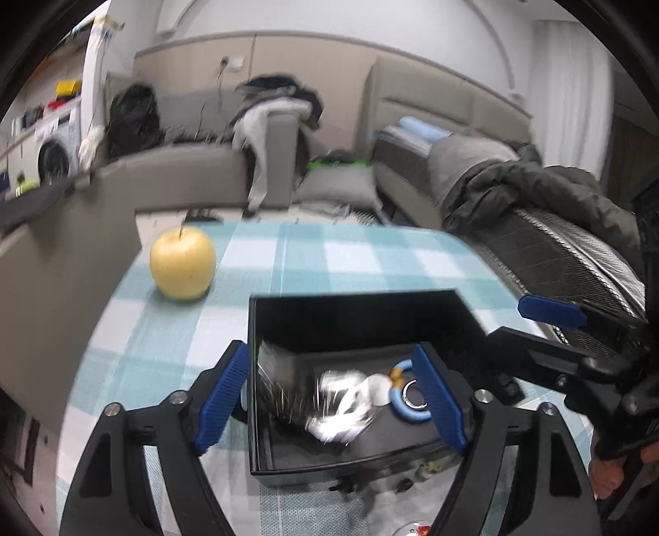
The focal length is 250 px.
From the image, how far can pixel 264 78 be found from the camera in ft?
3.420

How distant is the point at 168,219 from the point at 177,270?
3.897 feet

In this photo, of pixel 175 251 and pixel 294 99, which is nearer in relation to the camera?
pixel 175 251

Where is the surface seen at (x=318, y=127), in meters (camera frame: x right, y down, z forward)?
(-0.061, -0.869, 1.247)

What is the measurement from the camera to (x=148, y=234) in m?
0.996

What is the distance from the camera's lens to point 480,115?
1515 millimetres

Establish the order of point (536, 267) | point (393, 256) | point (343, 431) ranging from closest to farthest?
point (343, 431)
point (393, 256)
point (536, 267)

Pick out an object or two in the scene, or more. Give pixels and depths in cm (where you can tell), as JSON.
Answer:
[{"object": "blue bracelet", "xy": [397, 407]}, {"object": "steel watch", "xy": [341, 405]}, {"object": "black jewelry tray", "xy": [354, 305], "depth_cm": 19.2}, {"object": "yellow apple", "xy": [183, 264], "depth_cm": 21.4}]

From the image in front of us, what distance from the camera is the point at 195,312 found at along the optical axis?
0.241m

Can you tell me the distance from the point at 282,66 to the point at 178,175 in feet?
3.595

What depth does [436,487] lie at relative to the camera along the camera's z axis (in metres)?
0.131

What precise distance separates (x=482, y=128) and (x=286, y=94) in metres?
1.664

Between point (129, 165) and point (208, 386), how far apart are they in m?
1.471

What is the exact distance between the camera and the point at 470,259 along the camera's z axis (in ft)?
1.368

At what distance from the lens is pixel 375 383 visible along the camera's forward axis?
201mm

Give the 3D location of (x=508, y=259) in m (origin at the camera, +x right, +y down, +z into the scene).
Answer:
(0.535, -0.064, 0.615)

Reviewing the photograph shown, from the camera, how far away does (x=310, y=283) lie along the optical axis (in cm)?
30.4

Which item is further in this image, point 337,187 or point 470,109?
point 470,109
